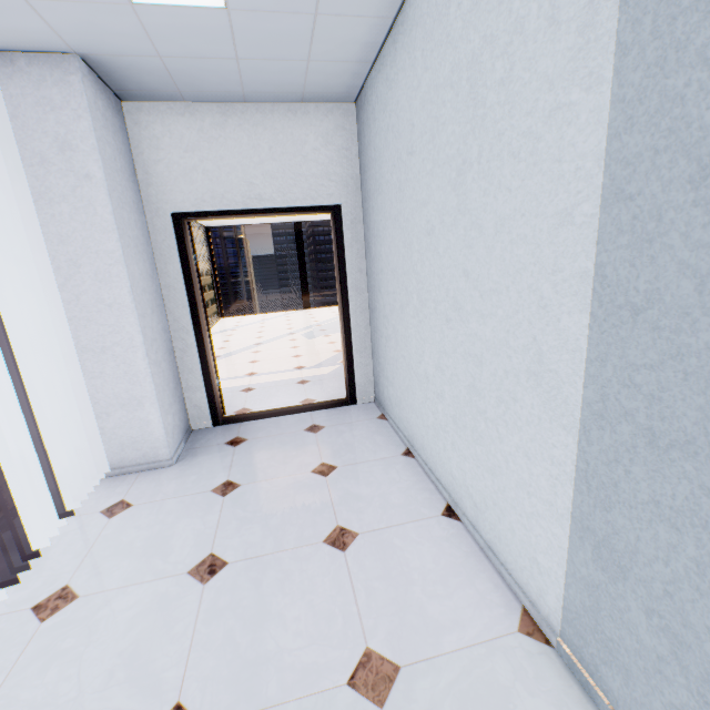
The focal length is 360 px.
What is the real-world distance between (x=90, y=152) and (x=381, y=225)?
214cm

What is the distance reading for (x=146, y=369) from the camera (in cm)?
284

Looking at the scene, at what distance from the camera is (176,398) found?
3395 mm

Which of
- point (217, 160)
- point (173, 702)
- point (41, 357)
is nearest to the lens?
point (173, 702)

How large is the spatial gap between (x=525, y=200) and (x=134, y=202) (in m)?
3.06

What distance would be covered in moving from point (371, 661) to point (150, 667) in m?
0.93

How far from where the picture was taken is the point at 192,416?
371cm

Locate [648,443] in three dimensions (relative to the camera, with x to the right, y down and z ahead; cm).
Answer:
(80, 24, 96)

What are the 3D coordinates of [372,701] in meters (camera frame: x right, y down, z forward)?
(0.06, 1.29, 1.32)

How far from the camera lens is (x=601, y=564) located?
117 cm

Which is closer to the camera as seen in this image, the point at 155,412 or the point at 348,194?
the point at 155,412

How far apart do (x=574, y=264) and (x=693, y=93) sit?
0.46 m

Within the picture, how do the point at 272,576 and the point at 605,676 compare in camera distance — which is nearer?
the point at 605,676

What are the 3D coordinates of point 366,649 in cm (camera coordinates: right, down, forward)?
(5, 124, 150)

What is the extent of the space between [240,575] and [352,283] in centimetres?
272

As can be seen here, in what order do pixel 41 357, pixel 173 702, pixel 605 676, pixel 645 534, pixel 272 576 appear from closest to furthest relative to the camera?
pixel 645 534 → pixel 605 676 → pixel 173 702 → pixel 272 576 → pixel 41 357

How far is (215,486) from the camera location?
2.71 metres

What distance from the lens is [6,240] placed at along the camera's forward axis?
2.45 metres

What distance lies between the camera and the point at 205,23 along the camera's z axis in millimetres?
2107

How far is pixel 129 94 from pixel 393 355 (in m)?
3.03

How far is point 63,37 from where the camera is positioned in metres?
2.12

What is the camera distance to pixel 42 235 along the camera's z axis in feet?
8.14

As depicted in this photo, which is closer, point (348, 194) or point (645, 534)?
point (645, 534)
